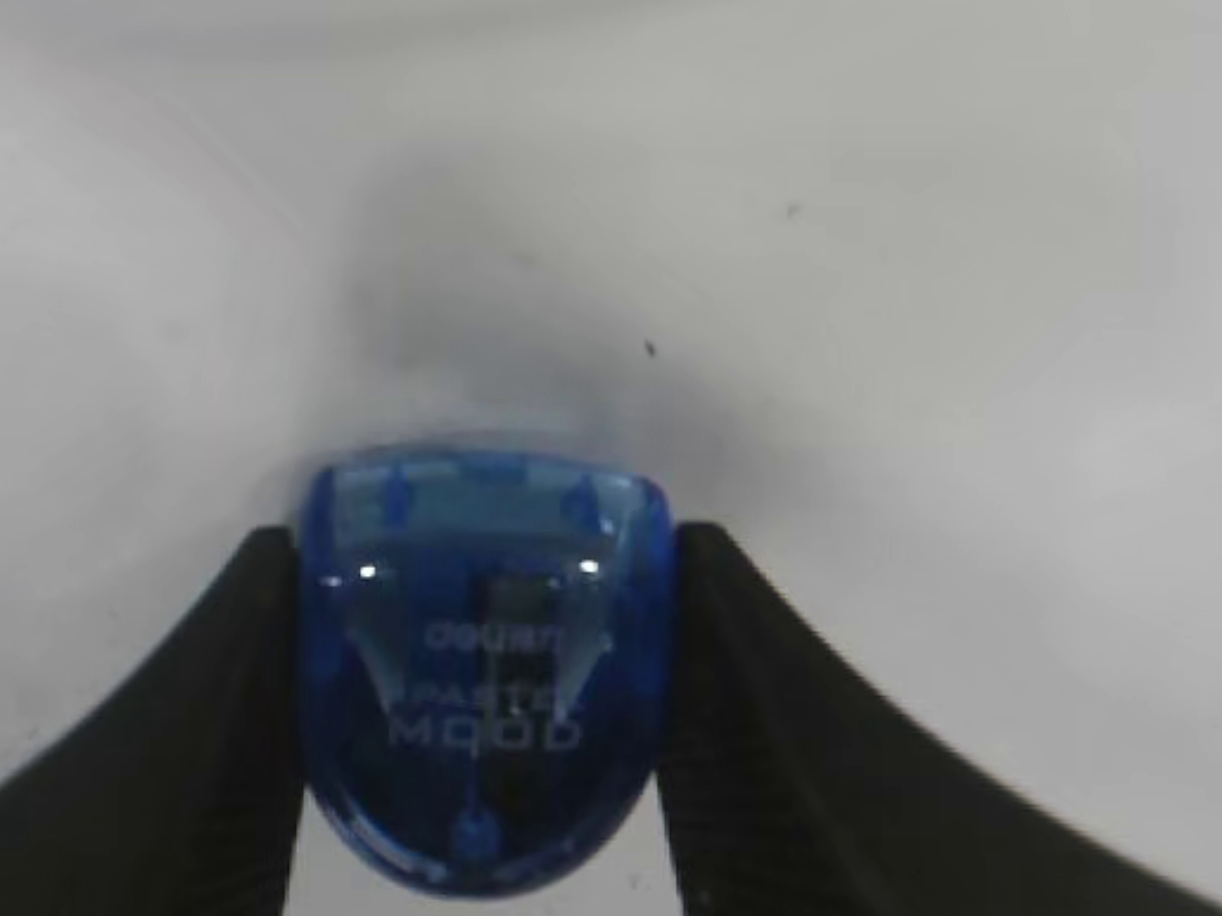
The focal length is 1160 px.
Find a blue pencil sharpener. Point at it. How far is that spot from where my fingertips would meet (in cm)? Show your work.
Where the fingertips would meet: pixel (476, 557), depth ≈ 12.1 cm
Blue pencil sharpener: pixel (480, 727), depth ≈ 10.5 cm
Forward = object depth − fingertip depth = 10.5 − 12.1 = -1.6 cm
Right of the fingertips ≈ 0.0 cm
Down from the fingertips ≈ 1.2 cm
Total distance = √(forward² + right² + down²) = √((-1.6)² + 0.0² + 1.2²) = 2.0 cm
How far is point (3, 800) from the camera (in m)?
0.072
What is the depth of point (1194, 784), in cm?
13.7
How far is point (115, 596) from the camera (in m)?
0.120
